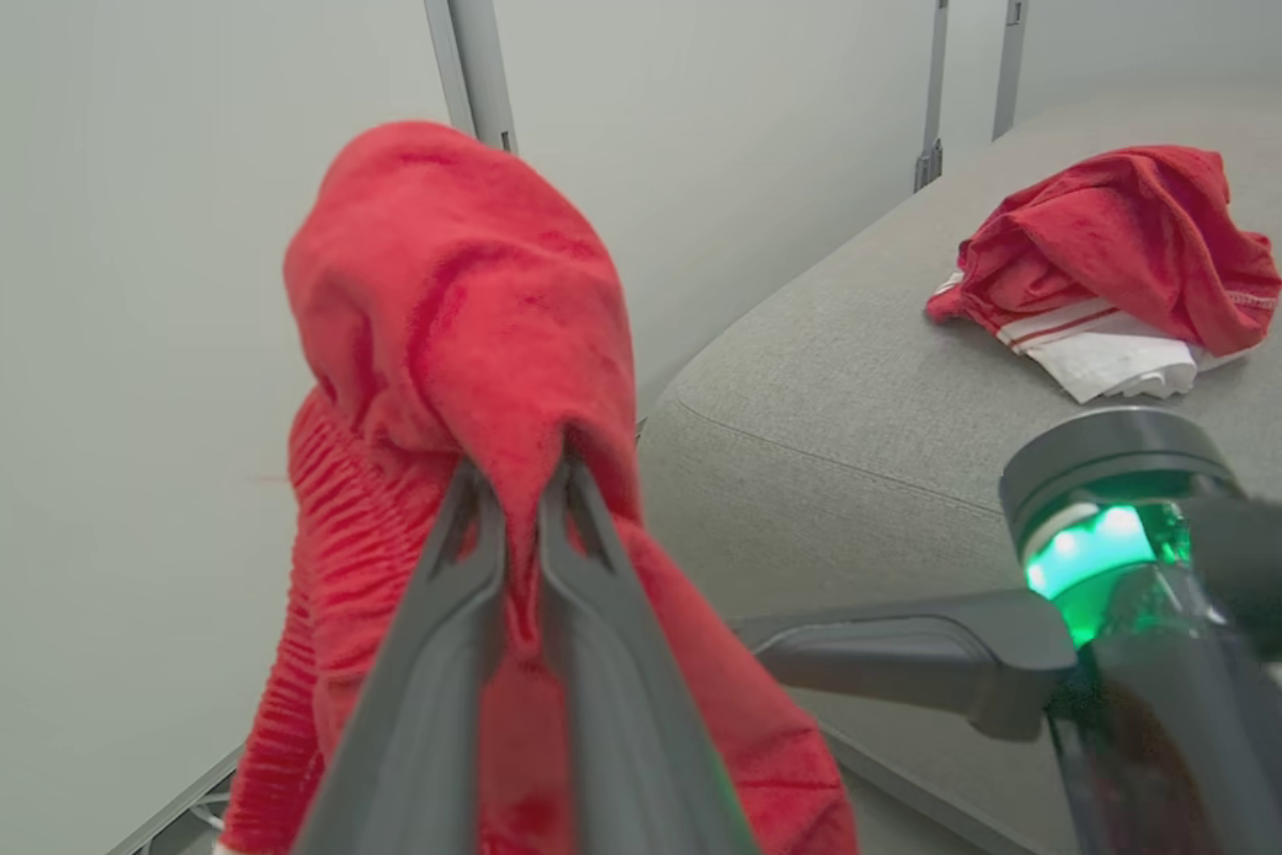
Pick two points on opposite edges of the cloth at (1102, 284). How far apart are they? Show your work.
Real span: about 14.3 cm
Edge pixels: (1042, 181), (1167, 395)
Span in pixels = sqrt((1167 - 1042)^2 + (395 - 181)^2) = 248 px
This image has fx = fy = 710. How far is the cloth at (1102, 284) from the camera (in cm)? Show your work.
Depth = focal length * real span / span in pixels = 710 * 14.3 / 248 = 40.9 cm
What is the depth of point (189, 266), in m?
0.520
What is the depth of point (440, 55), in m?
0.620
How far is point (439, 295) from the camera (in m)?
0.102
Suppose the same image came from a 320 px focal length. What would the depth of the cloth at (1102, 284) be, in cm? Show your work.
Depth = focal length * real span / span in pixels = 320 * 14.3 / 248 = 18.5 cm
